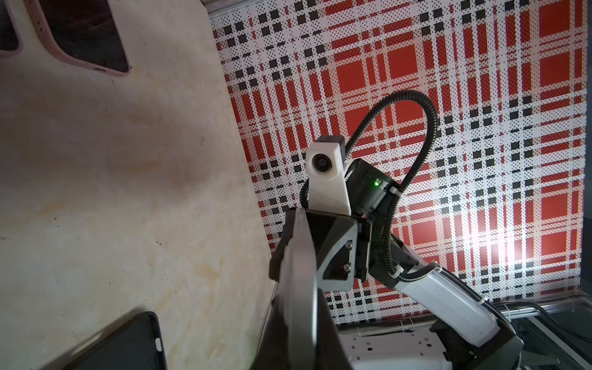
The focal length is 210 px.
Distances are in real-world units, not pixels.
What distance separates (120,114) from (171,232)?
0.14 metres

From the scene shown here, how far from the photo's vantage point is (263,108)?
0.61m

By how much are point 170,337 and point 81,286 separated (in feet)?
0.36

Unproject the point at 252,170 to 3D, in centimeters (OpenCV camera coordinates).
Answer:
(-15.2, -3.6, 65.3)

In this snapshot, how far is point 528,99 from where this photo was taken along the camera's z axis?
566 millimetres

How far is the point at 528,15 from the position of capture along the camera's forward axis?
1.739ft

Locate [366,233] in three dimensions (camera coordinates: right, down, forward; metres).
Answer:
(0.071, 0.051, 0.224)

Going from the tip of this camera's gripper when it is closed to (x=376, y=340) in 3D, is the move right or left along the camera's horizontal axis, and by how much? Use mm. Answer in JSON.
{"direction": "right", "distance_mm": 143}

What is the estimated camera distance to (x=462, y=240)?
0.65 meters

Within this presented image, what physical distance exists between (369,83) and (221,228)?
51.3 cm

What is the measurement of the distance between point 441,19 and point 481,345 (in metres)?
0.68

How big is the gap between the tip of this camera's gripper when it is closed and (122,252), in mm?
196

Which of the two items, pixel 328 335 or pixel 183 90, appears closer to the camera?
pixel 328 335

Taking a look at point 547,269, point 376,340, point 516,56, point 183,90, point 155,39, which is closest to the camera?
point 155,39

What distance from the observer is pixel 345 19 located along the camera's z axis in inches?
21.79

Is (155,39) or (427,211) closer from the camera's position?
(155,39)

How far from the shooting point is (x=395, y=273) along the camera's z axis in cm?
29.2

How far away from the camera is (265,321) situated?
1.587 feet

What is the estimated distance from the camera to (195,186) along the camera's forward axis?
1.068ft

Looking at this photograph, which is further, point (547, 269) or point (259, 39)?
point (547, 269)

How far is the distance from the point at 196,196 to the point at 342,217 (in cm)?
23.2

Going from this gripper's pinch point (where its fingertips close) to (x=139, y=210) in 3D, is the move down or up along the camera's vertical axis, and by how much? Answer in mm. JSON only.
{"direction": "up", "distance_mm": 24}

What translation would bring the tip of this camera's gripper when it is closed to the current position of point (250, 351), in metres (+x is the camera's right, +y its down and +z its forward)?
(-0.093, 0.242, 0.294)

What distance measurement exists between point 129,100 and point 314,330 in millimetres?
295

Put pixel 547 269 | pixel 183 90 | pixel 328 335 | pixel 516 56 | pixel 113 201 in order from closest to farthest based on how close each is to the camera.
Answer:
pixel 328 335, pixel 113 201, pixel 183 90, pixel 516 56, pixel 547 269

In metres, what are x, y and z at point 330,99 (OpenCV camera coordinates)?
(0.085, -0.221, 0.593)

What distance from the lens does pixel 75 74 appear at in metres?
0.19
